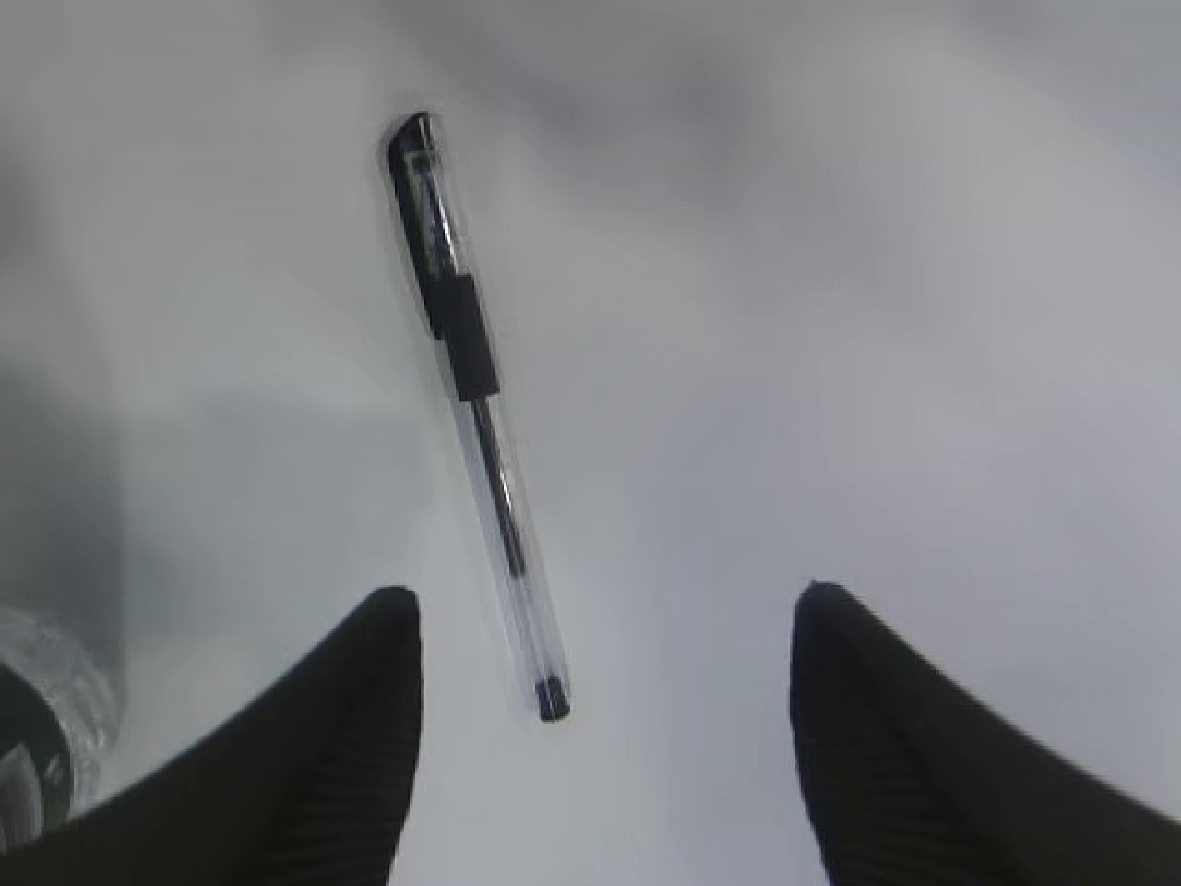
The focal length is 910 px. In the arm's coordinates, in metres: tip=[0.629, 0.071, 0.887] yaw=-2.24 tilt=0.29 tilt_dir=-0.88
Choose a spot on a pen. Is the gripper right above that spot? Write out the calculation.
Pen: pixel (475, 399)
Spot straight below the gripper: (576, 504)
Gap right in the picture ≈ -0.025 m
Gap up in the picture ≈ 0.025 m
Picture right, in the arm's axes = (cos(yaw), sin(yaw)) = (cos(-2.24), sin(-2.24)) = (-0.620, -0.784)
Picture up, in the arm's axes = (-sin(yaw), cos(yaw)) = (0.784, -0.620)
Move = gap right × picture right + gap up × picture up = -0.025 × (-0.620, -0.784) + 0.025 × (0.784, -0.620) = (0.035, 0.004) m
New position = tip + move = (0.629, 0.071) + (0.035, 0.004) = (0.664, 0.075) m
Distance to move = √(0.035² + 0.004²) = 0.035 m
Lined up (within 0.02 m)? 0.035 ≥ 0.02, so no
